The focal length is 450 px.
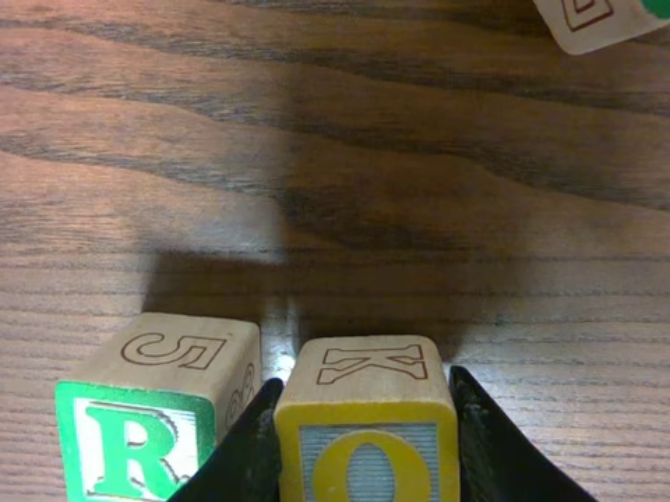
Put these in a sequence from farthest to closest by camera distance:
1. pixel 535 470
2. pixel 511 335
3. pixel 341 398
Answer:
pixel 511 335
pixel 341 398
pixel 535 470

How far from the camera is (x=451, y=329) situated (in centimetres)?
10.2

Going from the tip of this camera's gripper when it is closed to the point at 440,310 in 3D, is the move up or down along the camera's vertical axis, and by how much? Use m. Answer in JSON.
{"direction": "up", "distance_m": 0.021}

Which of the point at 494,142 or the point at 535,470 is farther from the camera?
the point at 494,142

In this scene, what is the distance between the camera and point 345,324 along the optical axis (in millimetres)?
105

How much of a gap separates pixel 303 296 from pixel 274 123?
3.9cm

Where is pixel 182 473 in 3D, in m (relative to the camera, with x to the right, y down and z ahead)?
(-0.028, 0.041, 0.085)

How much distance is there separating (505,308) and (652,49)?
0.06 meters

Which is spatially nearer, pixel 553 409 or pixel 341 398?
pixel 341 398

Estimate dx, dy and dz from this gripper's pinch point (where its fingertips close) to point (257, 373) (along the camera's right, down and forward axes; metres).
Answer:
(-0.022, -0.006, 0.012)

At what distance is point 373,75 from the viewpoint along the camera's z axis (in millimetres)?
90

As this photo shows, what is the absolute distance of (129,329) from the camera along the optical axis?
4.00 inches

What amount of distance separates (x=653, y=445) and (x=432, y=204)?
0.08m

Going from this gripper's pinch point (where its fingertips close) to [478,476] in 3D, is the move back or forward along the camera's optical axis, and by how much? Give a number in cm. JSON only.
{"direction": "back", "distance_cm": 2.6}

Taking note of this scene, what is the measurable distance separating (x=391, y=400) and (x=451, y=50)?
0.218ft

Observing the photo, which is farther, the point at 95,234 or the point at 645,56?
the point at 95,234

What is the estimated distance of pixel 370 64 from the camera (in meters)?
0.09

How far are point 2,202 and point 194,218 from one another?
0.152 feet

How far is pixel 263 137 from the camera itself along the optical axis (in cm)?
9.6

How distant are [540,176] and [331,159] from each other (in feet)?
0.14

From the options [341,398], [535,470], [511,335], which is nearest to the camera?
[535,470]

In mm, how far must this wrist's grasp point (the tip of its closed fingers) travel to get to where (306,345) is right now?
18

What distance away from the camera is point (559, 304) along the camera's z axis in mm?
98

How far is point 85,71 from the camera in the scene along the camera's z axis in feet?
0.32

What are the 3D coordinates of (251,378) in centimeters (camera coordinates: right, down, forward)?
(-1.8, 2.8, 10.2)

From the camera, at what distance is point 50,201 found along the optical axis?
10.6cm

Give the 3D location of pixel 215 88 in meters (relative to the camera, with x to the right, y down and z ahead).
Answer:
(-0.025, -0.034, 0.094)
